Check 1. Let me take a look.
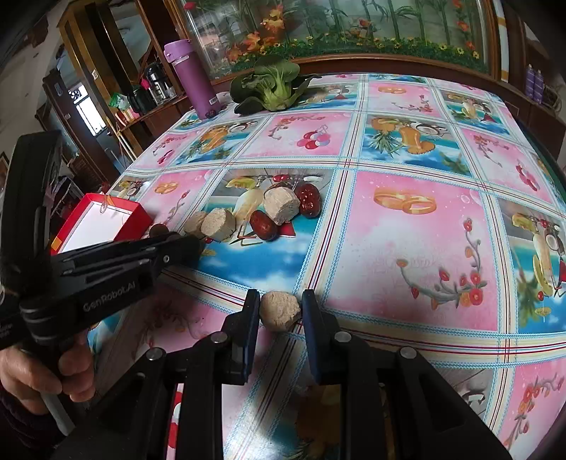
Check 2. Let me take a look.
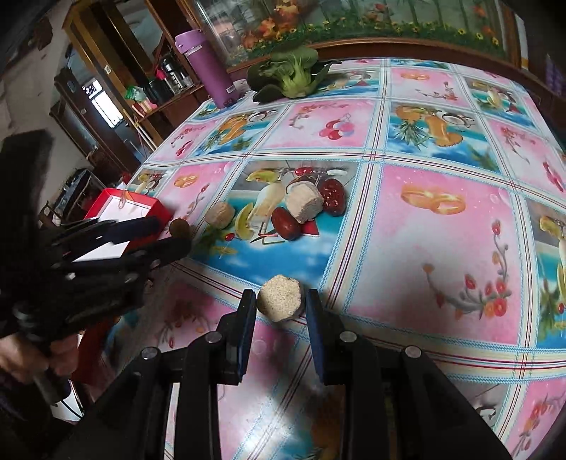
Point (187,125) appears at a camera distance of 42.4 centimetres.
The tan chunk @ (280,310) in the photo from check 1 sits 11.3 centimetres from the camera.
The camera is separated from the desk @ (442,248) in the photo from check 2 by 11.2 centimetres.
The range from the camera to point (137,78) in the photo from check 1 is 126.4 centimetres.
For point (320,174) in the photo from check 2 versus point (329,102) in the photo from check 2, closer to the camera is point (320,174) in the photo from check 2.
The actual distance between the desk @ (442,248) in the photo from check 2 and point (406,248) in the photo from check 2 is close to 2.6 centimetres.
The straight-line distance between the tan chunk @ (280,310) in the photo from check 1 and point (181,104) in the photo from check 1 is 153.8 centimetres.
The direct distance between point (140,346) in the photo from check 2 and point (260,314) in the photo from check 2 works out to 12.4 centimetres.
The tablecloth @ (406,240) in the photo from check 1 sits 13.3 centimetres from the camera.
